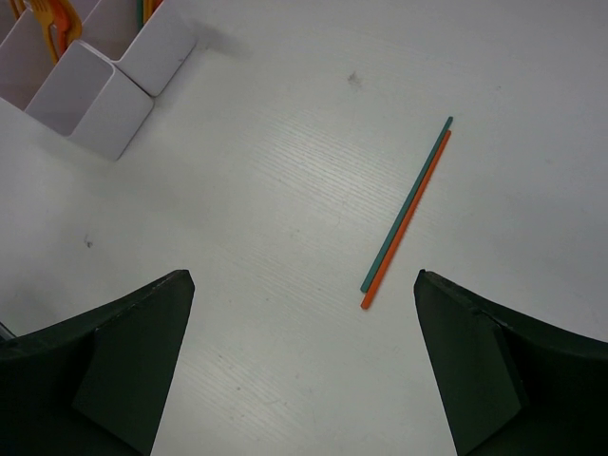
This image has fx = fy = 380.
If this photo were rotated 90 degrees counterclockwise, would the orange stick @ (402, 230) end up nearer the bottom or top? top
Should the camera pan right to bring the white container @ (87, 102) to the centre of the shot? no
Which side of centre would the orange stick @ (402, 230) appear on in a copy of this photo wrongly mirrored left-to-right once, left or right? left
